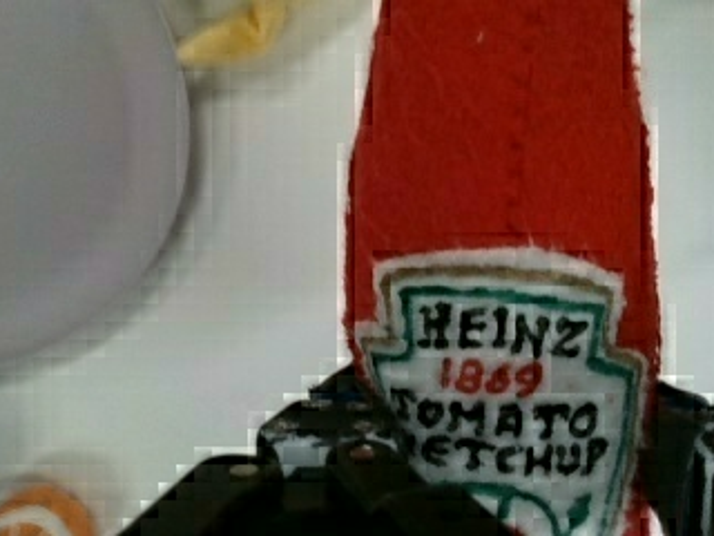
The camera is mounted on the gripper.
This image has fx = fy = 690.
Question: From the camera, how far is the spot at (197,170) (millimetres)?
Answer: I'd say 347 mm.

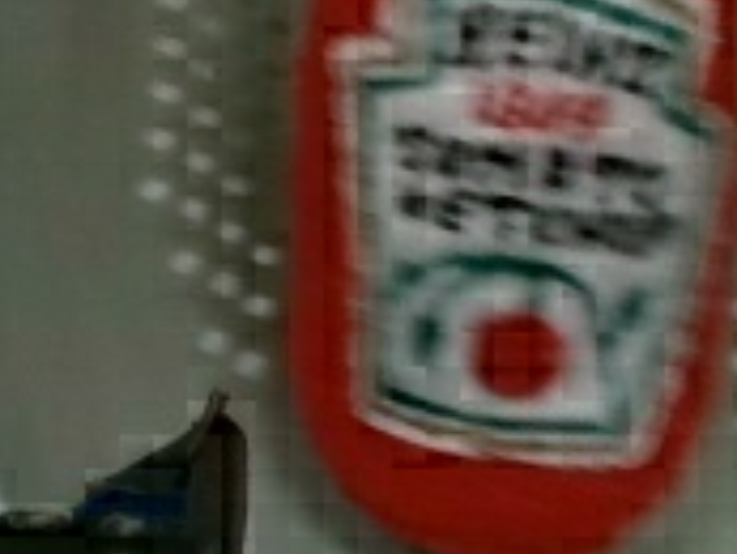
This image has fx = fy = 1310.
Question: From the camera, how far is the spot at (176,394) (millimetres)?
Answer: I'd say 221 mm.

